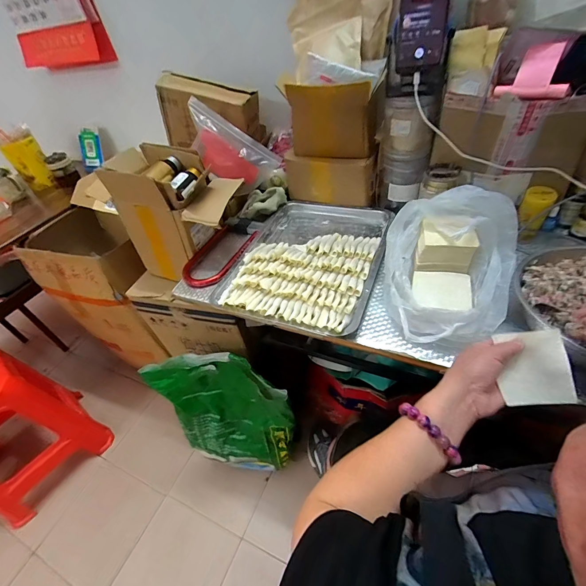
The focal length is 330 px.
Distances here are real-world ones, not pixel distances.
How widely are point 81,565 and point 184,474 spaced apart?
360 mm

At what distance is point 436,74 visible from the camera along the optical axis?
0.636m

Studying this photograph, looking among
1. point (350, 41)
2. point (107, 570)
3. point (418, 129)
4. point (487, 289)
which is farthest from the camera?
point (107, 570)

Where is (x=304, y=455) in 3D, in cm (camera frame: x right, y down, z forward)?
(3.9, 56.8, 114.1)

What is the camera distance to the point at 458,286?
1.719 feet

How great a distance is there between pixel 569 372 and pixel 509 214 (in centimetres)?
25.2

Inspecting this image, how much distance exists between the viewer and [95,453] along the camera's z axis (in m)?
1.223

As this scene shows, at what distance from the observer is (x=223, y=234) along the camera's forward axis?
2.676ft

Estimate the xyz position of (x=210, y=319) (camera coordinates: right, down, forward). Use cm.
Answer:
(-20.0, 6.4, 79.3)

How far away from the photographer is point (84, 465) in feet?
3.952

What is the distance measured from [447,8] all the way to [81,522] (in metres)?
1.642

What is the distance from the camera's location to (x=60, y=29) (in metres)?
1.070

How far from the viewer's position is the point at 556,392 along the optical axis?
38.9cm

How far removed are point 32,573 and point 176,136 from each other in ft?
4.475

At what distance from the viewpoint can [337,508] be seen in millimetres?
330

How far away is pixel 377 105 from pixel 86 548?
1491 millimetres

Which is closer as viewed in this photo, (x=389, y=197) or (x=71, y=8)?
(x=389, y=197)

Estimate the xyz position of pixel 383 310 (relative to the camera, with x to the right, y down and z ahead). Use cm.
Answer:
(16.3, 3.1, 58.8)

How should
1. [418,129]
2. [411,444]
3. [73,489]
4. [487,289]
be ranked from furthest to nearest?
[73,489], [418,129], [487,289], [411,444]

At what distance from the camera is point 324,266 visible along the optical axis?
0.636 m

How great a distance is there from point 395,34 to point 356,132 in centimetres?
17.2

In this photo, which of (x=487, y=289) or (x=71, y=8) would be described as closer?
(x=487, y=289)

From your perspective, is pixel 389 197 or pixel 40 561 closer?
pixel 389 197
